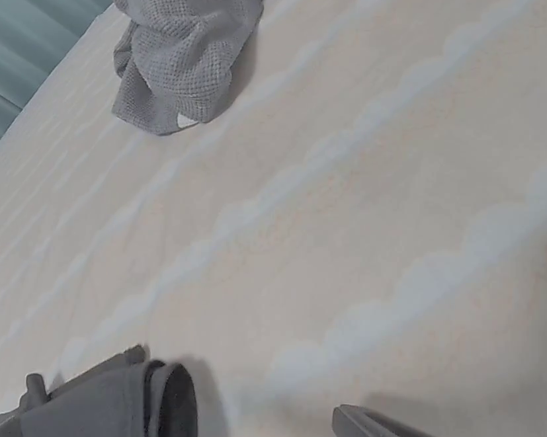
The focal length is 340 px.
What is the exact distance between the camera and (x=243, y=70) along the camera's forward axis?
0.778 ft

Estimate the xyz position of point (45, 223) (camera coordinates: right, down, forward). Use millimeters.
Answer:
(-243, 2, 317)

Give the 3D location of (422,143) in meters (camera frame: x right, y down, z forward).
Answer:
(0.062, -0.030, 0.142)

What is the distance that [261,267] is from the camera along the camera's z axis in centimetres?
15.3

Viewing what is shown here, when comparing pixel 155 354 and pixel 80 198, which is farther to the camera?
pixel 80 198

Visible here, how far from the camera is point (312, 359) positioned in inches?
4.80

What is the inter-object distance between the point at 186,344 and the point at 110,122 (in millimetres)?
285

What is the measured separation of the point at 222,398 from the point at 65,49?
1495 mm

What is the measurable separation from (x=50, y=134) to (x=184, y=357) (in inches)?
20.94

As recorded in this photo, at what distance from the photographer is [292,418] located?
0.114 meters

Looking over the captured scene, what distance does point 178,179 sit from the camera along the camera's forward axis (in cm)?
21.6

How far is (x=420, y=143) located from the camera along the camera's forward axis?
142 mm

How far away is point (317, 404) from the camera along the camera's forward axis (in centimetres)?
11.3

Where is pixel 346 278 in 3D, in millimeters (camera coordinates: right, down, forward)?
(28, 22, 132)

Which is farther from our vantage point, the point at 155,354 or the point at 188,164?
the point at 188,164

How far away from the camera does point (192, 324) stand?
15.5cm

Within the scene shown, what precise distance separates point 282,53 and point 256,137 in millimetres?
71

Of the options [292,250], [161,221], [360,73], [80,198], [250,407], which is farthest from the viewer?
[80,198]

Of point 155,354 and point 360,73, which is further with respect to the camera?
point 360,73

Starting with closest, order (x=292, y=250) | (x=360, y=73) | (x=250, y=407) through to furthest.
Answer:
(x=250, y=407)
(x=292, y=250)
(x=360, y=73)

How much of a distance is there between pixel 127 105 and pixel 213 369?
22.1cm

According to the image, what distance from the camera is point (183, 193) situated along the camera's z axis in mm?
206

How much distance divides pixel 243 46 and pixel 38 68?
1.373 m
